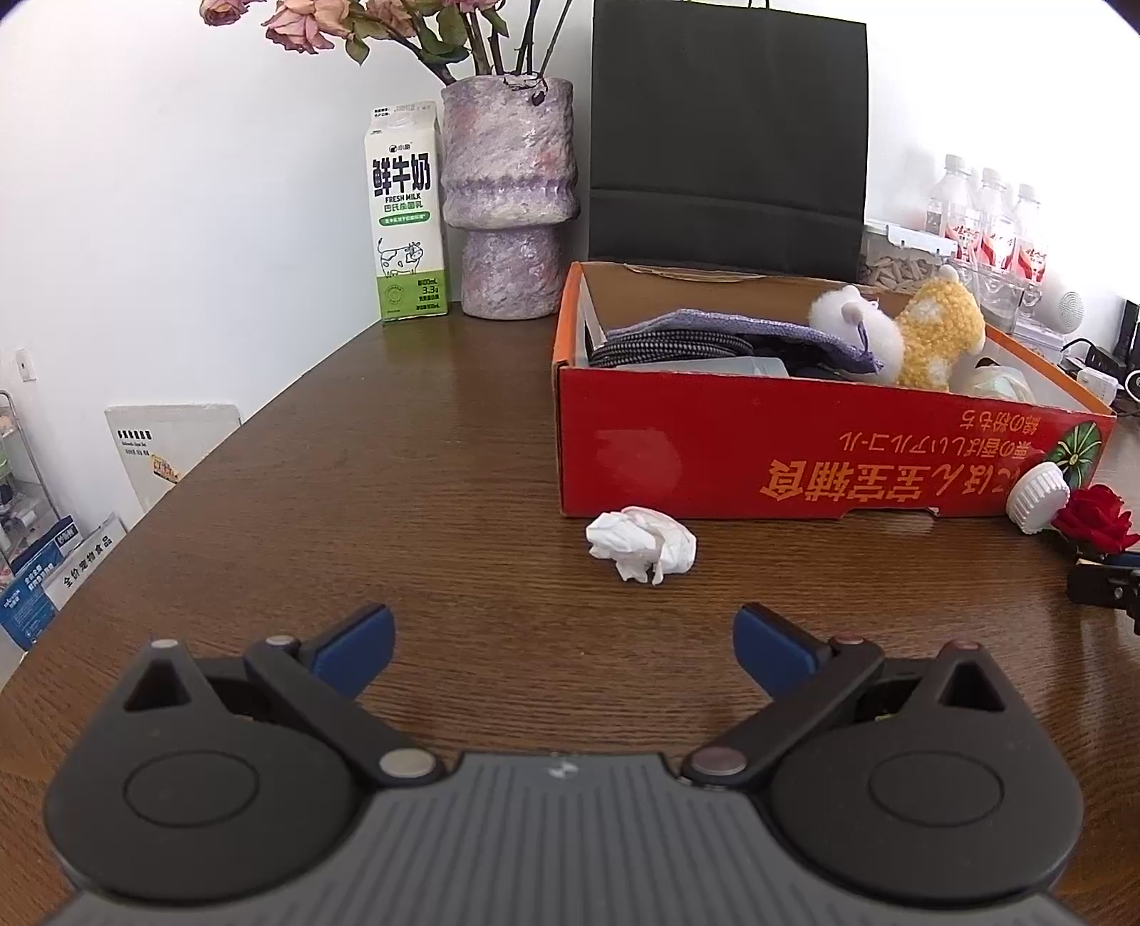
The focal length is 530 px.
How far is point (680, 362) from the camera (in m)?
0.246
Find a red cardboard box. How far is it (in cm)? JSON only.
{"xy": [784, 463], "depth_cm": 20.9}
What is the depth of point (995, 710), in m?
0.062
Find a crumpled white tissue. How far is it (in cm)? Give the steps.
Position in the image: (640, 545)
Opposite edges: (585, 537), (695, 554)
Span in the image = sqrt((695 - 585)^2 + (554 - 537)^2) = 111 px
Physical span: about 4.2 cm
Depth = focal length * physical span / span in the image = 530 * 4.2 / 111 = 20.1 cm
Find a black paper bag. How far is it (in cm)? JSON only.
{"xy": [727, 135], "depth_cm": 38.1}
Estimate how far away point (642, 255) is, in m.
0.451
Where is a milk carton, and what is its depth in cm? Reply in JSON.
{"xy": [406, 220], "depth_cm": 47.2}
